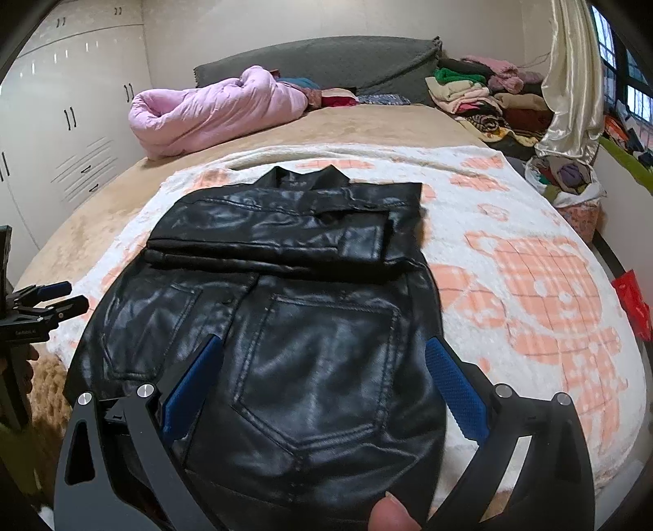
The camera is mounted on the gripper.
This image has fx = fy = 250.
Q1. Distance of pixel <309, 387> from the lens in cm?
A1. 18.8

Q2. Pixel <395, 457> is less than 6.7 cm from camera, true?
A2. No.

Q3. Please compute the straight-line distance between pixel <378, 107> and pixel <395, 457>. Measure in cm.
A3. 169.3

